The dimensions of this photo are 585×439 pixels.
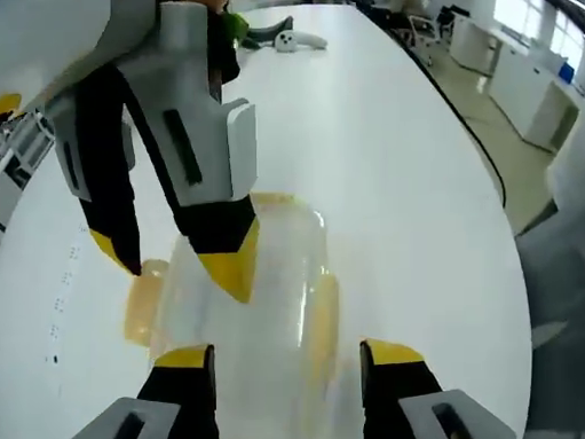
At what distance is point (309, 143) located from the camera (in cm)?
30.8

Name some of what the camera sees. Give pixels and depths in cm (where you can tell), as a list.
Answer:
- clear container (243,334)
- white table (397,163): 27.9 cm

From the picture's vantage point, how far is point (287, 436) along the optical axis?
0.139 metres

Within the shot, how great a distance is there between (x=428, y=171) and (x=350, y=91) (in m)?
0.210

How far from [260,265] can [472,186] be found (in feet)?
0.923

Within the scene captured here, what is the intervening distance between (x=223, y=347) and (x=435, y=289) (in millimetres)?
201

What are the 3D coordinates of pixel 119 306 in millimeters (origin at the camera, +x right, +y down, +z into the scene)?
(-194, 95, 209)

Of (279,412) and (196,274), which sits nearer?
(279,412)

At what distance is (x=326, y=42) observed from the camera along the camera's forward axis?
1.694ft

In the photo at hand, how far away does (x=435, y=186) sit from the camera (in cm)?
25.6

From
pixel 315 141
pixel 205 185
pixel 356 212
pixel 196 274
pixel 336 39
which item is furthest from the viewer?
pixel 336 39

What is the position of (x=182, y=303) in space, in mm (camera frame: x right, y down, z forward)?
(-107, 80, 209)

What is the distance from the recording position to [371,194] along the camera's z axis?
257 millimetres

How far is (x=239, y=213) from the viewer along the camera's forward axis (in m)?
0.088

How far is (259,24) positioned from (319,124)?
0.629m

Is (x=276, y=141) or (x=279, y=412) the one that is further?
(x=276, y=141)

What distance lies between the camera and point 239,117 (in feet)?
0.219

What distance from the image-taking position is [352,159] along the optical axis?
0.287 m
